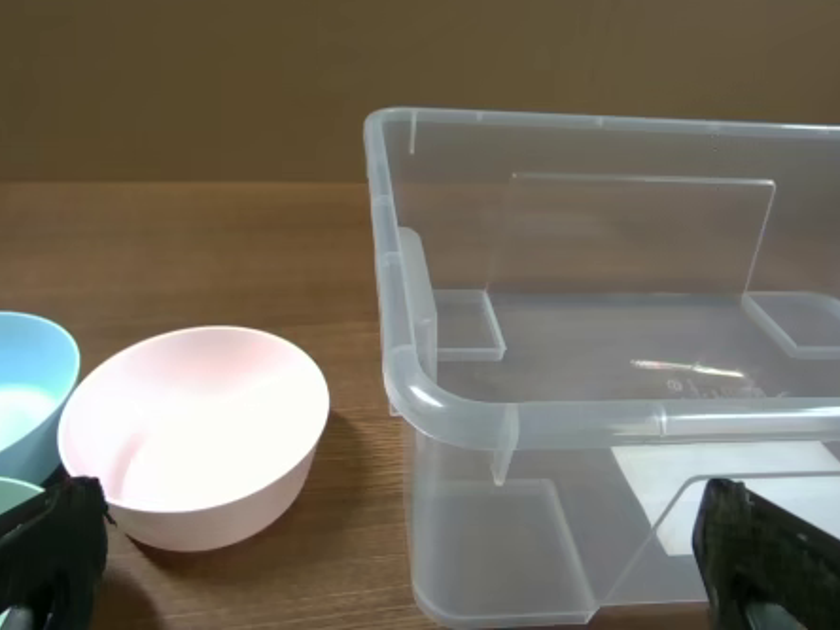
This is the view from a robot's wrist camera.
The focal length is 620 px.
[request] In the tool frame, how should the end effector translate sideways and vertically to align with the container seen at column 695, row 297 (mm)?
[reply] Go 220 mm to the right and 136 mm down.
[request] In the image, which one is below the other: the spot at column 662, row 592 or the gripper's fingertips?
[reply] In the image, the spot at column 662, row 592 is below the gripper's fingertips.
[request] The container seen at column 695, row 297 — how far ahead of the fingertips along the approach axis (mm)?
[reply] The container seen at column 695, row 297: 343 mm.
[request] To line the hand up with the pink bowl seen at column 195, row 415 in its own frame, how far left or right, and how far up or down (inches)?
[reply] To center the pink bowl seen at column 195, row 415 on the tool axis, the gripper moves 4.4 in to the left and 5.3 in down.
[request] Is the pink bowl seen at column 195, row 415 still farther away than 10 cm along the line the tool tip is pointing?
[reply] yes
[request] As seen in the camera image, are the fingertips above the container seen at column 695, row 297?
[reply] No.
